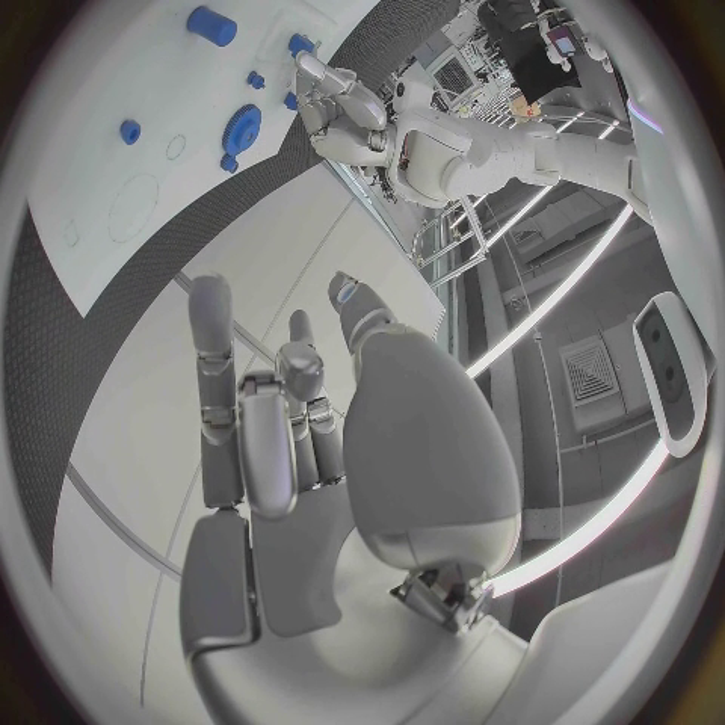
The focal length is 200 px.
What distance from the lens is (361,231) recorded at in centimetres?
141.9

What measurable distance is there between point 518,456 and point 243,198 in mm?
2682

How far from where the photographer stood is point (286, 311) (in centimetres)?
135.3

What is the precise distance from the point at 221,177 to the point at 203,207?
0.177ft

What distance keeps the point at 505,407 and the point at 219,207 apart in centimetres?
282.9

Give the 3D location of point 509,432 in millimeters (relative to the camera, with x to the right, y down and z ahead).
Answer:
(1767, 636, 1927)

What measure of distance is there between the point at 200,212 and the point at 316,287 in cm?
122.5

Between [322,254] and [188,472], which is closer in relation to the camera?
[188,472]

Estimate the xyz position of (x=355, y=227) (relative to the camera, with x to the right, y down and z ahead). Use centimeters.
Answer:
(-0.7, -82.0, 140.2)

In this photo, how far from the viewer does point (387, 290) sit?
5.145 feet

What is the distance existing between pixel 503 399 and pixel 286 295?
257.1 centimetres

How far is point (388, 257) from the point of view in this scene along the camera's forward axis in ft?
4.95

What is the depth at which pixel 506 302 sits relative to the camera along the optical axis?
8.480ft

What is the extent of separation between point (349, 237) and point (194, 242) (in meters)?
1.29

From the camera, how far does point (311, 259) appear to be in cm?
139.6

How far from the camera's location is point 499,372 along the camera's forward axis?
2331 millimetres

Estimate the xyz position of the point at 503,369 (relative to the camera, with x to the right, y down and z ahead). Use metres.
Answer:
(1.933, 0.056, 2.286)

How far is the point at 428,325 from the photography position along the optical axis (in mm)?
1704

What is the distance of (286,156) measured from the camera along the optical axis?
380 millimetres
